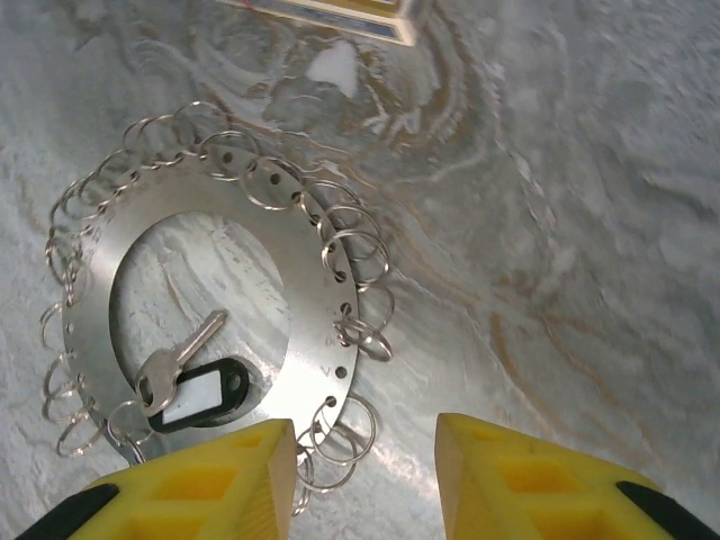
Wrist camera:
<question>Estimate the distance from the camera to the silver key at pixel (178, 356). (in m) Number only.</question>
<answer>0.181</answer>
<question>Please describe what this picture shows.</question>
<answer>A flat metal ring fitted with many small wire rings lies on a grey marbled surface, with a key and a black tag at its lower left, part of another object at the top edge, and two yellow gripper fingers at the bottom.</answer>
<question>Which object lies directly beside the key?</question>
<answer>A black tag with a white label</answer>
